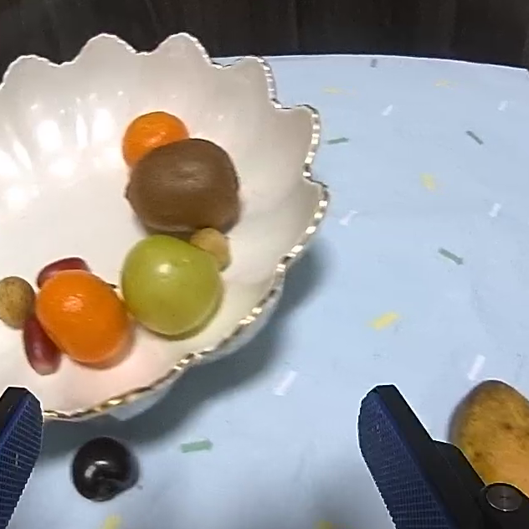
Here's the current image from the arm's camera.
In the wrist camera image, does the kiwi near [184, 186] need to be moved right or left to be at the orange near [77, 306]?
Answer:
left
Looking at the gripper camera image, is the orange near [77, 306] narrower than 20 millimetres?
Answer:
no
Given that the scalloped white bowl near [17, 182] won't move, must the kiwi near [184, 186] go left or right to reach it?
Answer:
left
Taking the scalloped white bowl near [17, 182] as the reference, is the orange near [77, 306] closer or farther from the camera's point of view?
Answer:
closer
in the photo, does the orange near [77, 306] have to go down or up to get to the scalloped white bowl near [17, 182]?
Answer:
up
